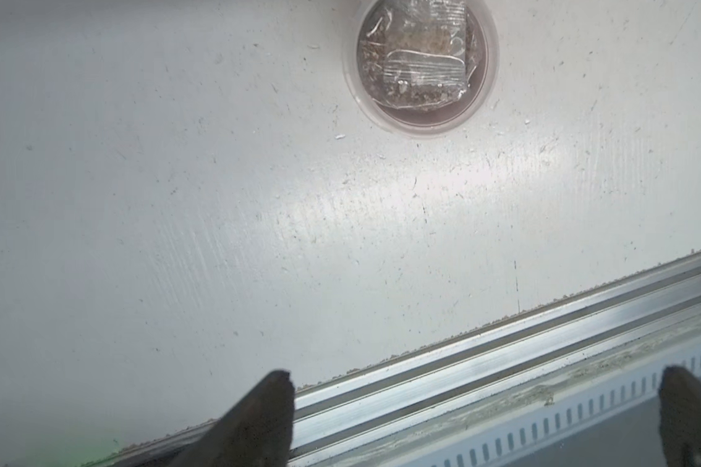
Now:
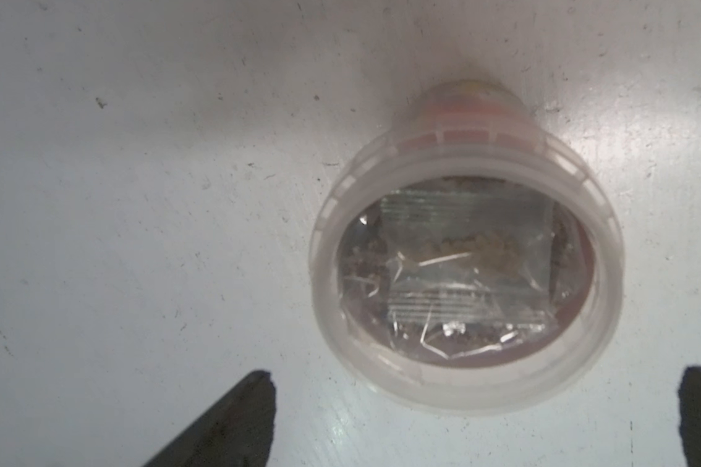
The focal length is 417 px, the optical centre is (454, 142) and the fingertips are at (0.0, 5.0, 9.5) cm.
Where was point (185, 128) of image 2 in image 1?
[211, 14]
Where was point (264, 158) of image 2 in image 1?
[266, 40]
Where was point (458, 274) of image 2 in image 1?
[418, 53]
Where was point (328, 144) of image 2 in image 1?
[314, 33]
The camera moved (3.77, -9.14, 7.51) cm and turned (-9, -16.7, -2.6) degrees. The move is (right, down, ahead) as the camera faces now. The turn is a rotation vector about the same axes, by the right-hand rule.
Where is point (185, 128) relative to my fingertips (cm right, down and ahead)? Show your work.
Same point in image 1: (211, 14)
Lens distortion: small
With the camera's turn undone = (211, 14) rotated by (9, 16.7, 2.6) degrees = (351, -50)
Parallax in y = -50 − 128 = -178 px
Pixels from centre = -50 − 142 = -192 px
Depth = (focal length × move down − pixels from centre × move ahead) ÷ parallax = (417 × (-9.14) − (-192) × 7.51) ÷ (-178) = (-3811.38 − (-1441.92)) ÷ (-178) = -2369.46 ÷ (-178) = 13.3 cm
Right of the camera = (x − centre x) × depth ÷ focal length = (185 − 454) × 13.3 ÷ 417 = -8.6 cm
Down from the camera = (y − centre y) × depth ÷ focal length = (128 − 142) × 13.3 ÷ 417 = -0.4 cm
From the fingertips = (right, down, depth) − fingertips = (-8.6, -0.4, 13.3) − (0.0, 5.0, 9.5) = (-8.6, -5.4, 3.8) cm
Is that point where the fingertips would close? no
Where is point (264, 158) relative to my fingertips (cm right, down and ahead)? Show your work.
Same point in image 1: (266, 40)
Lens distortion: small
With the camera's turn undone = (266, 40) rotated by (9, 16.7, 2.6) degrees = (399, -27)
Parallax in y = -27 − 158 = -185 px
Pixels from centre = -27 − 142 = -169 px
Depth = (focal length × move down − pixels from centre × move ahead) ÷ parallax = (417 × (-9.14) − (-169) × 7.51) ÷ (-185) = (-3811.38 − (-1269.19)) ÷ (-185) = -2542.19 ÷ (-185) = 13.7 cm
Right of the camera = (x − centre x) × depth ÷ focal length = (264 − 454) × 13.7 ÷ 417 = -6.2 cm
Down from the camera = (y − centre y) × depth ÷ focal length = (158 − 142) × 13.7 ÷ 417 = 0.5 cm
From the fingertips = (right, down, depth) − fingertips = (-6.2, 0.5, 13.7) − (0.0, 5.0, 9.5) = (-6.2, -4.5, 4.2) cm
Is that point where the fingertips would close? no
